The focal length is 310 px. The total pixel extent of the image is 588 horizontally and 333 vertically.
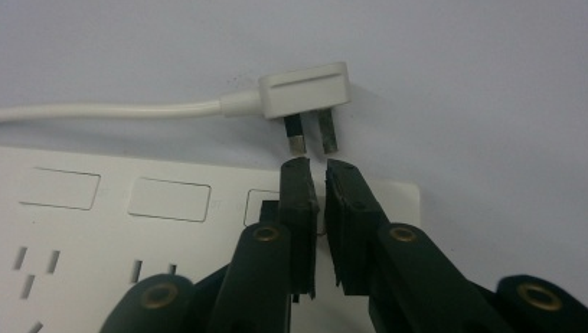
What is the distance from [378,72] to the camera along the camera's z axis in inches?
6.20

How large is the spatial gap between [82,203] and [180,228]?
4.0 cm

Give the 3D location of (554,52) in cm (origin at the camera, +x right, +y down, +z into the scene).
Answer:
(13.0, -5.7, 15.7)

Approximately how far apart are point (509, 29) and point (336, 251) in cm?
16.1

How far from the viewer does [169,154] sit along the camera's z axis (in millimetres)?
148

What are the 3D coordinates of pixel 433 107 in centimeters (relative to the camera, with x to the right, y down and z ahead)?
(6.7, -2.8, 15.1)

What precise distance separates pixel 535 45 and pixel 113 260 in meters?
0.215

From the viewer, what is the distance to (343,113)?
0.151 m

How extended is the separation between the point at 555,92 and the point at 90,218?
0.211m

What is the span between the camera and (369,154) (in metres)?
0.145

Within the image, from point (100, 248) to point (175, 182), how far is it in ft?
0.115

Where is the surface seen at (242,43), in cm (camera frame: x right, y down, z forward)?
(-2.7, -6.5, 16.5)

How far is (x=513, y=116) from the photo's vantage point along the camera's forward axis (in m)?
0.148

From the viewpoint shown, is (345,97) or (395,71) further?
(395,71)

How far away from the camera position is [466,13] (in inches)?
6.54

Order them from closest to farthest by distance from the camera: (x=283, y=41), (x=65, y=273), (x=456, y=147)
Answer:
1. (x=65, y=273)
2. (x=456, y=147)
3. (x=283, y=41)

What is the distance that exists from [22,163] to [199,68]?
87 millimetres

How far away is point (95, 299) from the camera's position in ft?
0.349

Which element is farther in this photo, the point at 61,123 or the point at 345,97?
the point at 61,123

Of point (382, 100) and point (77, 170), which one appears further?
point (382, 100)

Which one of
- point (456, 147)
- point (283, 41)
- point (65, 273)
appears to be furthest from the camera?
point (283, 41)

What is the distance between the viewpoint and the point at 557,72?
0.506 ft

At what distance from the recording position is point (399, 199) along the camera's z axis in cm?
11.4
